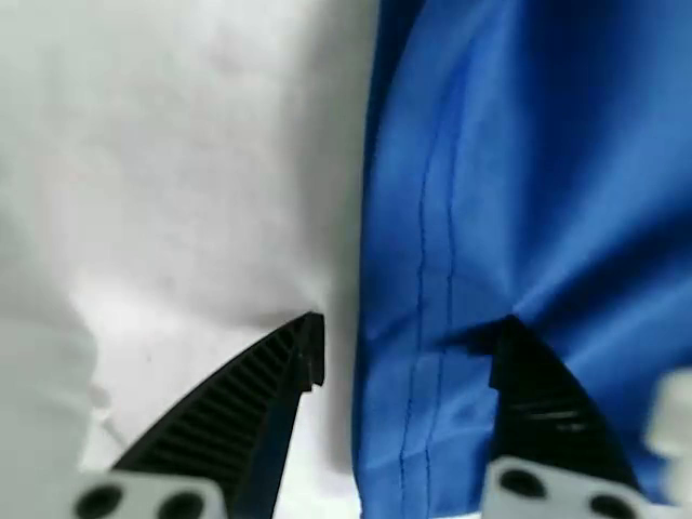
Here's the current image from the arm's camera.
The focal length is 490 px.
> distance camera pixel (467, 447)
Report lengths in mm.
136 millimetres
> distance camera pixel (562, 376)
Report lengths in mm.
100 millimetres
> distance camera pixel (58, 372)
Report lengths in mm.
126 millimetres
> distance camera pixel (360, 430)
Report lengths in mm.
130 millimetres
> distance camera pixel (224, 44)
Report lengths in mm.
93 millimetres
> distance camera pixel (309, 476)
Report lengths in mm.
149 millimetres
> How far is pixel (191, 56) from me, looking through this camera? Report lengths in mm.
94 millimetres
